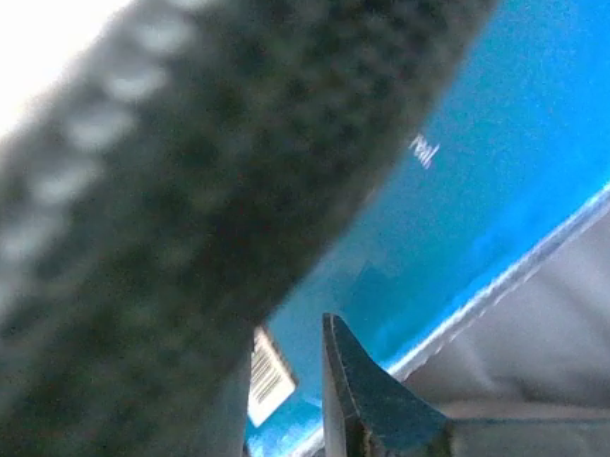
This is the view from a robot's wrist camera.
the point at x=602, y=391 or the point at x=518, y=196 farther away: point at x=602, y=391
the point at x=274, y=395 or the book near x=520, y=161 farther away: point at x=274, y=395
the point at x=338, y=384 or the point at x=468, y=224 farther away: point at x=468, y=224
the point at x=287, y=374 or the point at x=569, y=109 farther away: point at x=287, y=374
